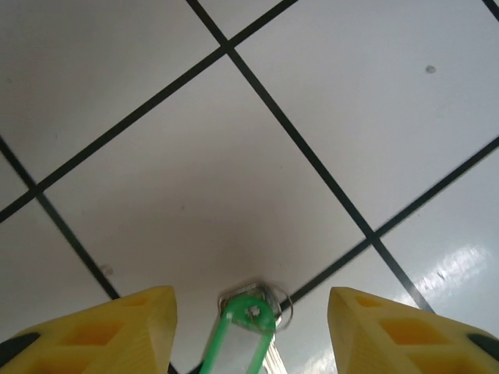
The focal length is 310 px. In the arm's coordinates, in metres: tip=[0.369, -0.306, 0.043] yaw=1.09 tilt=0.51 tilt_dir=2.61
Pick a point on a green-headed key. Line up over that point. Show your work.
Green-headed key: at (251, 315)
Where the gripper would land: (249, 275)
Offset right in the image ≈ 0.001 m
Offset up in the image ≈ -0.017 m
Image right, in the arm's axes = (cos(yaw), sin(yaw)) = (cos(1.09), sin(1.09)) = (0.462, 0.887)
Image up, in the arm's axes = (-sin(yaw), cos(yaw)) = (-0.887, 0.462)
Move = offset right × image right + offset up × image up = 0.001 × (0.462, 0.887) + (-0.017) × (-0.887, 0.462) = (0.016, -0.007) m
Goal = tip + move = (0.369, -0.306) + (0.016, -0.007) = (0.385, -0.313) m
Distance to move = √(0.016² + (-0.007)²) = 0.017 m
Already lined up (within 0.02 m)? 0.017 < 0.02, so yes
